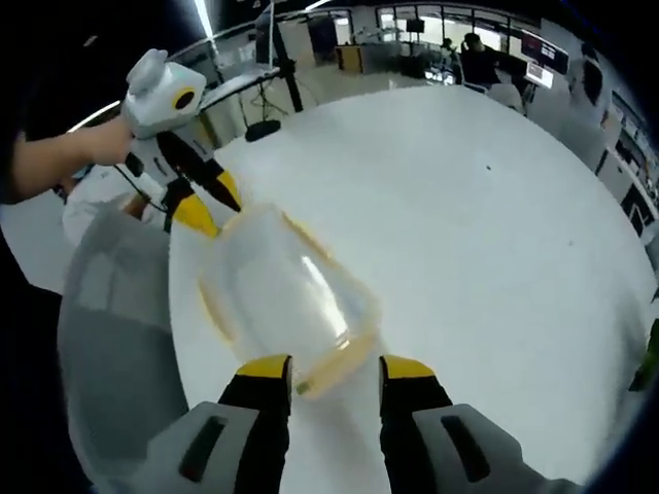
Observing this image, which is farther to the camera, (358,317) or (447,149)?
(447,149)

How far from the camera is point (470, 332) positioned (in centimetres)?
18.4

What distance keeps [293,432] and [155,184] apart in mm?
267

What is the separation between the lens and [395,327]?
20.4 cm

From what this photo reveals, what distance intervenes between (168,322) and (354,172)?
39.4 cm

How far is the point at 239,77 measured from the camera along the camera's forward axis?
0.569m

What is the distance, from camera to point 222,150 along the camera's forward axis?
50.3cm

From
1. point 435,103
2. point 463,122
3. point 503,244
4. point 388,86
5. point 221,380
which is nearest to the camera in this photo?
point 221,380

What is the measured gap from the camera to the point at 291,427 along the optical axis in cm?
16.2

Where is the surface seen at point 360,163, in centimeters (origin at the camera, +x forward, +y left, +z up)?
(35.4, -4.8, 15.7)

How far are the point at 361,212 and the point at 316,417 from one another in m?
0.254

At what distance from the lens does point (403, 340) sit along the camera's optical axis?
19.6 cm

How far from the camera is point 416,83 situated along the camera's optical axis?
267.6 centimetres

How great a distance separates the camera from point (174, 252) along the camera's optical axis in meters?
0.315

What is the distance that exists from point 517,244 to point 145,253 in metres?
0.597

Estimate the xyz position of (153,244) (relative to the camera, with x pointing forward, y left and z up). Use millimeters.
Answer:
(310, 340, 18)

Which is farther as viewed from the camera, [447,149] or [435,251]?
[447,149]

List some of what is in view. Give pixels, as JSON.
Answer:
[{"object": "grey chair", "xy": [113, 309]}, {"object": "container", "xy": [288, 293]}]
